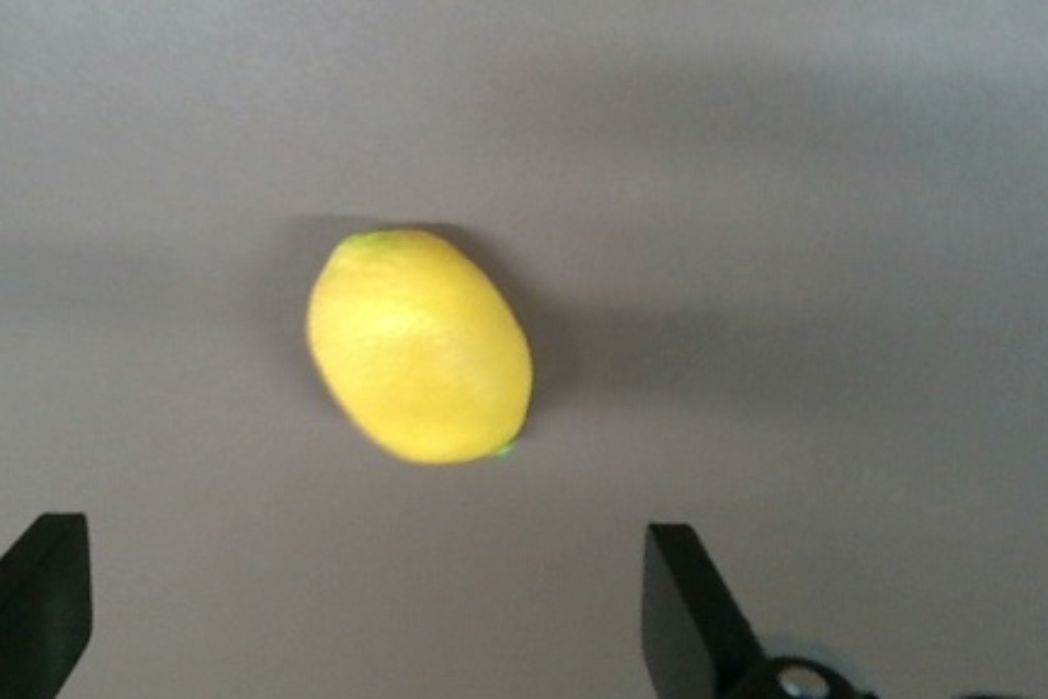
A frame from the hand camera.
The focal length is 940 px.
the lemon located at (420,345)_width = 8.7 cm.
camera depth of the lemon located at (420,345) = 29.4 cm.
